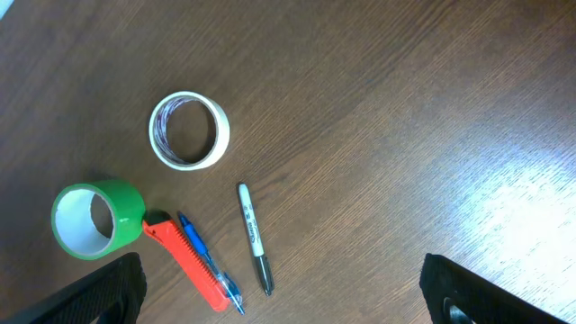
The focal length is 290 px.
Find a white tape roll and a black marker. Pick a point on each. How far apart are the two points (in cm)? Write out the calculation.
White tape roll: pixel (188, 129), depth ≈ 36.0 cm
Black marker: pixel (254, 236), depth ≈ 34.3 cm
Difference in the image plane ≈ 15.2 cm
Depth difference = 36.0 − 34.3 = 1.7 cm
Straight-line distance = √(difference in the image plane² + depth difference²) = √(15.2² + 1.7²) = 15.3 cm
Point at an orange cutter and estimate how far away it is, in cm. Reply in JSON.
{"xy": [184, 264], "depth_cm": 35.8}
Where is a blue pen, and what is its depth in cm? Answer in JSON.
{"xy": [209, 261], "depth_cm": 35.8}
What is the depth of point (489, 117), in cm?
30.7
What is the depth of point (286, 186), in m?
0.345
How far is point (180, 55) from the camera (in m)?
0.357
